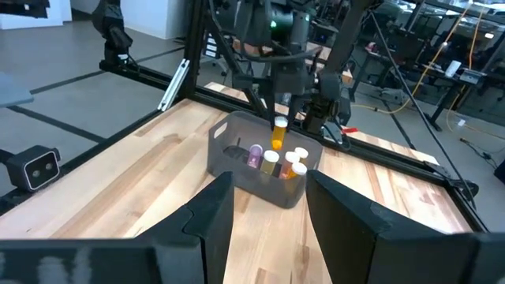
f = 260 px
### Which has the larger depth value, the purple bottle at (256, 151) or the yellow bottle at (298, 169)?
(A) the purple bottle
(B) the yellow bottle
(A)

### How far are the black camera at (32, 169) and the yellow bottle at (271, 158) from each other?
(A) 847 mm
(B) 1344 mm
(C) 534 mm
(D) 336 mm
(D)

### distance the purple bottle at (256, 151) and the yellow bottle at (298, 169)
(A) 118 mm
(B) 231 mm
(A)

